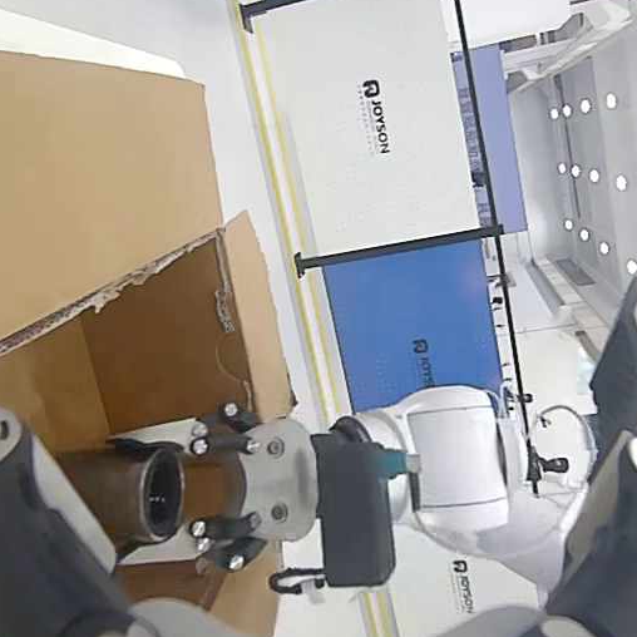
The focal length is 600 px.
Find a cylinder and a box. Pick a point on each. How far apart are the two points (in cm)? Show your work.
Cylinder: pixel (133, 493), depth ≈ 33.1 cm
Box: pixel (100, 300), depth ≈ 33.4 cm
Offset in the image plane ≈ 10.9 cm
Depth offset = 33.4 - 33.1 = 0.3 cm
Straight-line distance = sqrt(offset in the image plane^2 + depth offset^2) = sqrt(10.9^2 + 0.3^2) = 10.9 cm
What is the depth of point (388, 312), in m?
3.405
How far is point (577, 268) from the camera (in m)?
7.341
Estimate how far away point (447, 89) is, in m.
3.062
